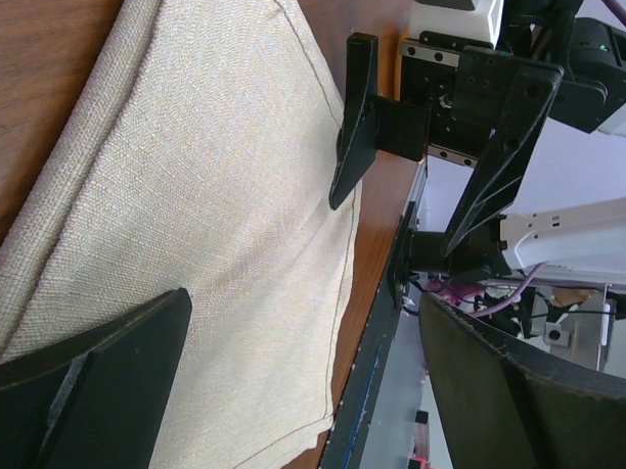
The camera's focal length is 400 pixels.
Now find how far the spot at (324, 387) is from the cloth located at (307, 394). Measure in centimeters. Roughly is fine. 3 centimeters
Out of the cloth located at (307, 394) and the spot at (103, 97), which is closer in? the spot at (103, 97)
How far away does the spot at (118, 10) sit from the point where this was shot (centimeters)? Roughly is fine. 13 centimeters
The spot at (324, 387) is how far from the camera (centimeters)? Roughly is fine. 30 centimeters
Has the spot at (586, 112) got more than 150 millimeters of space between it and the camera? yes
